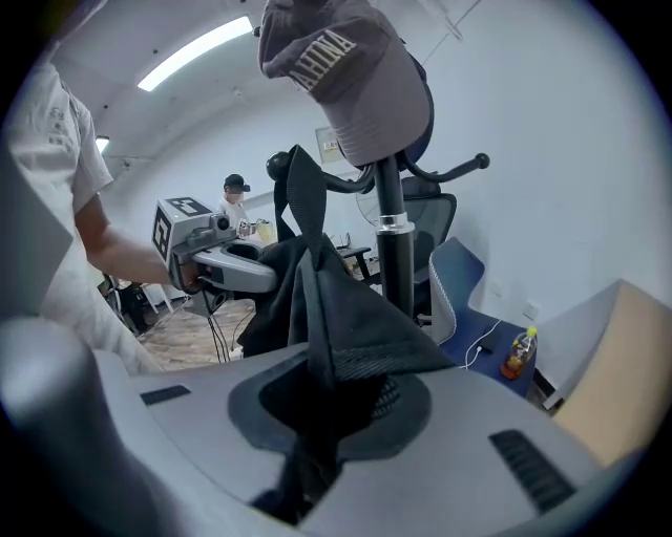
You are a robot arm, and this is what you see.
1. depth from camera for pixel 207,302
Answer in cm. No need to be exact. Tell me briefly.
18 cm from the camera.
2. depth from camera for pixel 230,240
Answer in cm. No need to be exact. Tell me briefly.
20 cm from the camera.
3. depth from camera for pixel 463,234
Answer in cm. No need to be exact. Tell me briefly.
104 cm from the camera.
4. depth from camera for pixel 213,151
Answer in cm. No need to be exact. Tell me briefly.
178 cm from the camera.
